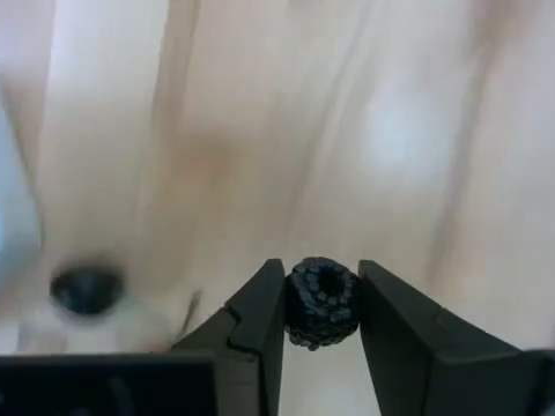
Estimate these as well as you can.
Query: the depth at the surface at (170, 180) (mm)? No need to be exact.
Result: Around 169 millimeters
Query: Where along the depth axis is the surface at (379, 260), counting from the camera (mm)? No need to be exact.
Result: Around 164 millimeters
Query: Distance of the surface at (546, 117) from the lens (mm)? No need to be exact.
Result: Around 148 millimeters
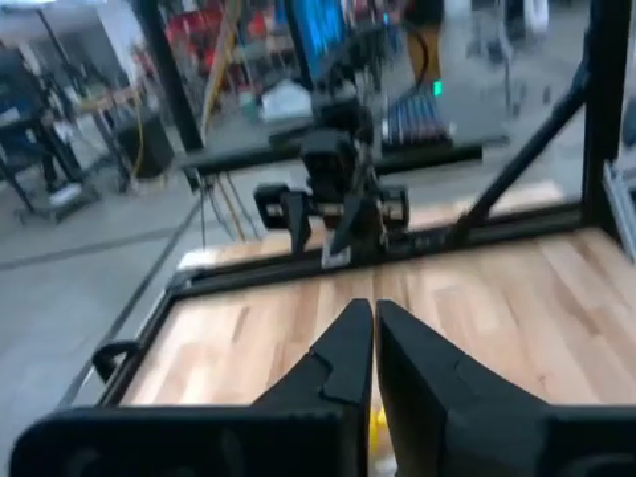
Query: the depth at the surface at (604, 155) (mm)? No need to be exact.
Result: Around 684 millimeters
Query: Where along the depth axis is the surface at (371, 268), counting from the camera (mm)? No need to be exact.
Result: Around 848 millimeters
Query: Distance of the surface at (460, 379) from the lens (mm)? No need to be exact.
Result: Around 64 millimeters
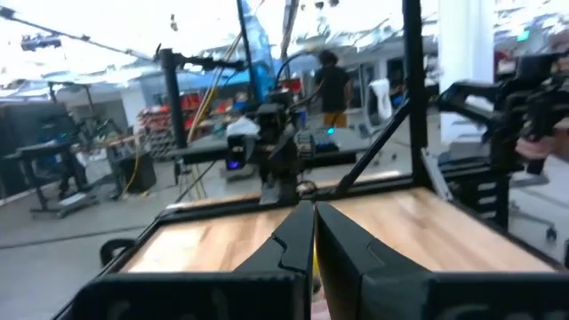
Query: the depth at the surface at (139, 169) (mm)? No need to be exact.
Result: Around 3802 millimeters
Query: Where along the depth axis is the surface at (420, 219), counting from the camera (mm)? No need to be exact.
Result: Around 647 millimeters
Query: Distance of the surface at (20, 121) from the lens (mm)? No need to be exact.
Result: Around 3521 millimeters
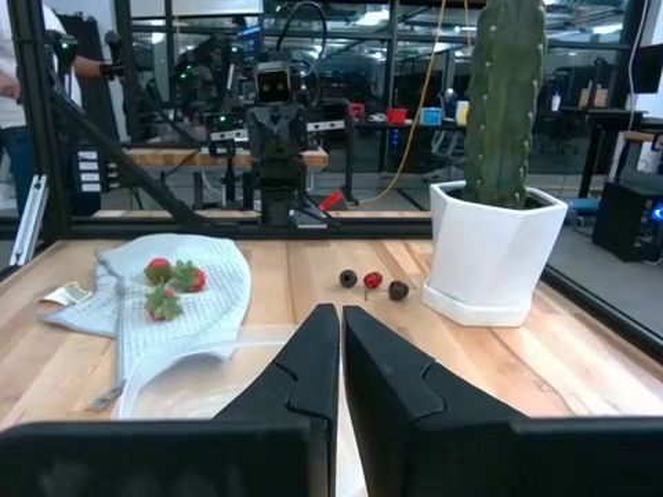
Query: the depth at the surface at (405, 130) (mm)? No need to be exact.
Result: Around 3894 millimeters
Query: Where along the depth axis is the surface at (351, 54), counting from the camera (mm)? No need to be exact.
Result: Around 3968 millimeters
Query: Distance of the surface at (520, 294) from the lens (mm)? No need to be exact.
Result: Around 475 millimeters
